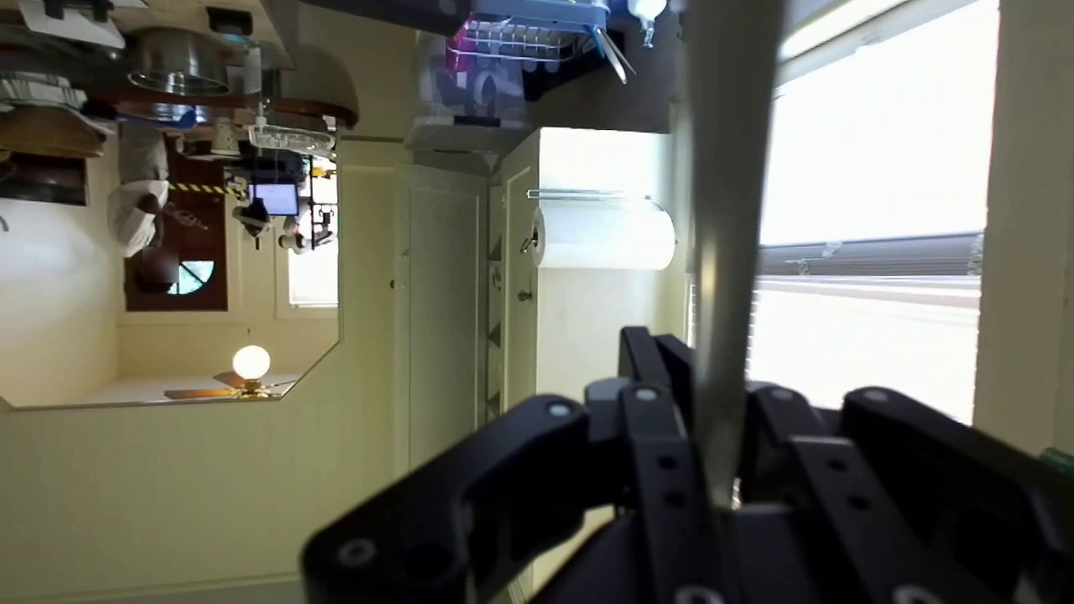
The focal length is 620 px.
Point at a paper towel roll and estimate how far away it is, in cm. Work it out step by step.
Pixel: (604, 237)
Edge pixels: (603, 268), (604, 200)
Size in pixels = √((604 − 603)² + (268 − 200)²) = 68 px
Physical size ≈ 14.7 cm
Depth = focal length × physical size / size in pixels = 620 × 14.7 / 68 = 134.0 cm
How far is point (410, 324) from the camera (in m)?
2.066
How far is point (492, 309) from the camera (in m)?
2.150
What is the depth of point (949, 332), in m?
0.739
